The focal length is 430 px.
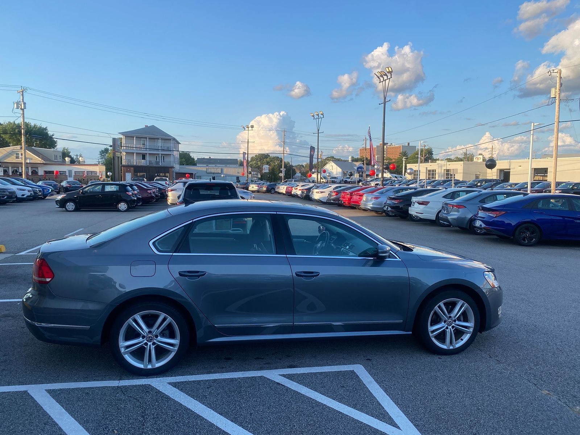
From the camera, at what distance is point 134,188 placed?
2612 centimetres

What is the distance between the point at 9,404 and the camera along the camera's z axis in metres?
3.45

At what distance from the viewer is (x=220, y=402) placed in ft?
11.7

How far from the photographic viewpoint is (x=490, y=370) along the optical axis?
4.24m

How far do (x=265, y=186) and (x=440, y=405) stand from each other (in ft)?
169

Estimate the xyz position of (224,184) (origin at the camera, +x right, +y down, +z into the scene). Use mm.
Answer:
(-1894, -960, 12586)

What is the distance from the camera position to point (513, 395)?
376cm

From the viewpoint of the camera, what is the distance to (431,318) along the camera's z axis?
14.9ft

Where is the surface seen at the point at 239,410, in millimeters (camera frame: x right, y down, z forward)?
(-398, 1526, 3443)

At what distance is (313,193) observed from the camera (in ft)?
120

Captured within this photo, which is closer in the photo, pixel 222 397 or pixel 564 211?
pixel 222 397

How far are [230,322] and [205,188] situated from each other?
29.1ft

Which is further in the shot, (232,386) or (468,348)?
(468,348)

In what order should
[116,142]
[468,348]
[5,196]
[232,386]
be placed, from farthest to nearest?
[116,142]
[5,196]
[468,348]
[232,386]

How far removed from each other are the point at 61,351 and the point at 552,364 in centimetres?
504

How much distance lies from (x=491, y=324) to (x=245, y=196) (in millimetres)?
16121

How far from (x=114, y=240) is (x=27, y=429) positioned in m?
1.67

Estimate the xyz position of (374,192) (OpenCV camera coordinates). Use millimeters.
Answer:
(4509, -1329, 23266)

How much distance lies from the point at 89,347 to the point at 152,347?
566 millimetres

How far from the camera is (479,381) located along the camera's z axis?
401 cm

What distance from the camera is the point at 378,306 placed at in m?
4.38

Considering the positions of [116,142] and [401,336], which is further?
[116,142]

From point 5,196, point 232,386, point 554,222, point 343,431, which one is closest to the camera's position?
point 343,431
